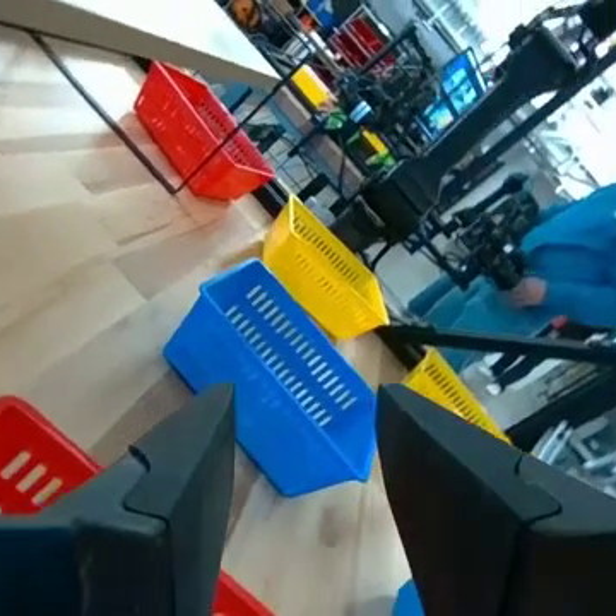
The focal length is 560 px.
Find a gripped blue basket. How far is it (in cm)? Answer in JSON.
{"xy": [324, 447], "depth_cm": 33.5}
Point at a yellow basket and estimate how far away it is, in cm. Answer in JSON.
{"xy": [327, 281], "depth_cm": 59.1}
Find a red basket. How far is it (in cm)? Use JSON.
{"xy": [9, 464], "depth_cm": 18.0}
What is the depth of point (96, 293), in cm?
35.1
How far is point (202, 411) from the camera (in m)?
0.09
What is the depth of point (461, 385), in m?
0.68
